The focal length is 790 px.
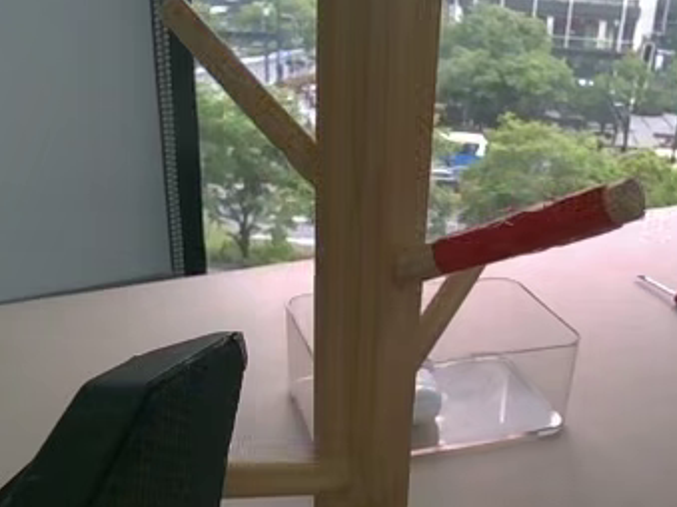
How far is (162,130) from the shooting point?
33.15 inches

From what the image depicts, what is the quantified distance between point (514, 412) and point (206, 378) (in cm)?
40.0

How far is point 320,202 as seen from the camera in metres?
0.213

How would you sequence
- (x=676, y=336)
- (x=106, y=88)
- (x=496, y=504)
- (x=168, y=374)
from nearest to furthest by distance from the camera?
1. (x=168, y=374)
2. (x=496, y=504)
3. (x=676, y=336)
4. (x=106, y=88)

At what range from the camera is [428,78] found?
0.199 m

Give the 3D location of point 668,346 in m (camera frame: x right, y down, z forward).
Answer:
(0.243, 0.068, 0.552)

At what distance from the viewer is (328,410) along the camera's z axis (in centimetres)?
23.1

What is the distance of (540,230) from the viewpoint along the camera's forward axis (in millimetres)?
179

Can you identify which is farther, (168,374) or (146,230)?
(146,230)

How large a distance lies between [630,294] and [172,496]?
62.5 centimetres

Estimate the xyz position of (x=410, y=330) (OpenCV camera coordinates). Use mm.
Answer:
(21, 22, 226)

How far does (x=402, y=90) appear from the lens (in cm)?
19.9

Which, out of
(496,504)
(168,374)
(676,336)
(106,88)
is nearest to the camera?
(168,374)

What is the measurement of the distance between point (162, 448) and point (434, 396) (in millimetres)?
395

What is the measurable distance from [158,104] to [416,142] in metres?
0.673

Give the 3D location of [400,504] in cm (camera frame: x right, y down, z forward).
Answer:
(2.0, 8.0, 24.5)

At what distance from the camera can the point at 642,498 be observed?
0.382 metres

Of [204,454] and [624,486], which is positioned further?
[624,486]

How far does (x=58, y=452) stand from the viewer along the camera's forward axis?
0.236ft

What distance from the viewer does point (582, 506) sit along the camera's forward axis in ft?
1.241

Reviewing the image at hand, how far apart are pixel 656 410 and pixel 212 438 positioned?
1.429ft

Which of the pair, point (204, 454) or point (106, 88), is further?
point (106, 88)
